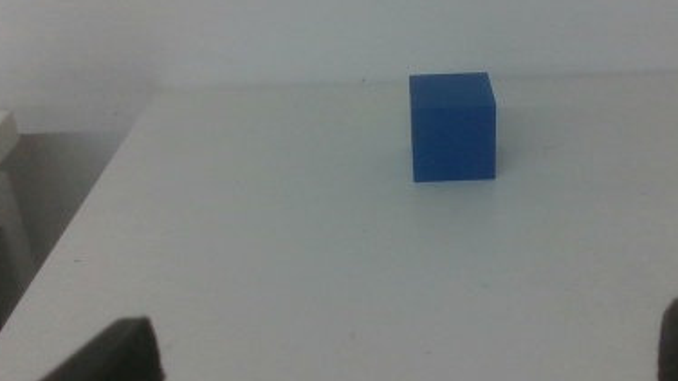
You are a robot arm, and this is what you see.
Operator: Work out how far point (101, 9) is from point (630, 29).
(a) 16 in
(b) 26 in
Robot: a
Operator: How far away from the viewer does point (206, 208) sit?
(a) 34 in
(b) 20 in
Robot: b
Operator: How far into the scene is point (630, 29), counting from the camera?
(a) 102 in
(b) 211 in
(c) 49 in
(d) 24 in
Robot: d
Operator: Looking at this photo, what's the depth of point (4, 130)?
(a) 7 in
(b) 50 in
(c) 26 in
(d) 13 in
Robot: c
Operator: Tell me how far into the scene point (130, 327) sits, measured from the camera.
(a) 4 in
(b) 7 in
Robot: a
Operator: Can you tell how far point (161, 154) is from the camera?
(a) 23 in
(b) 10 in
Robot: a
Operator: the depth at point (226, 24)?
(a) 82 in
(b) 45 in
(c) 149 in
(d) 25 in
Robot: d
